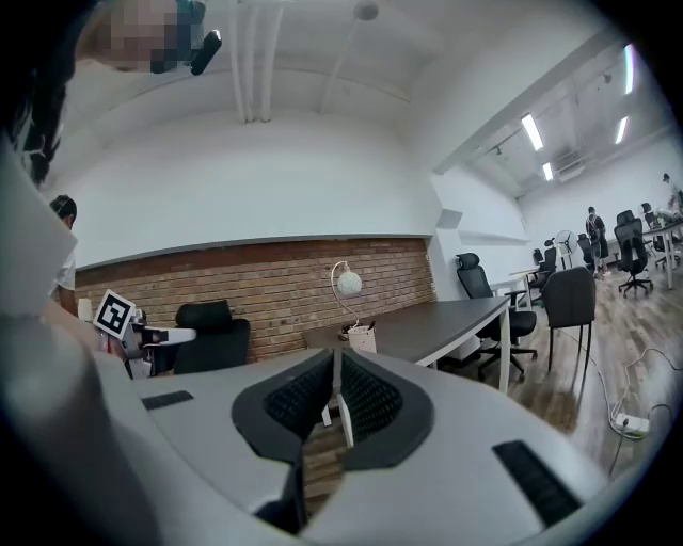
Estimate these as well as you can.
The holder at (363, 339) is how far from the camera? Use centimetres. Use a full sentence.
Looking through the camera, the holder at (363, 339) is about 47.5 cm away.

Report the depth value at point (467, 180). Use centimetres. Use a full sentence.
From where the picture was taken, point (467, 180) is about 236.1 cm away.

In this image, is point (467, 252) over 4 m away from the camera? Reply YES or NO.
NO

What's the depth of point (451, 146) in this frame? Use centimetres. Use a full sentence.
Measured from the camera, point (451, 146) is 124.1 cm away.

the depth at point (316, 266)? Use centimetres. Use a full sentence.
The camera sees point (316, 266) at a depth of 125.4 cm.

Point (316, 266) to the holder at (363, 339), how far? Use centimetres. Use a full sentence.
The holder at (363, 339) lies at a distance from point (316, 266) of about 85.9 cm.

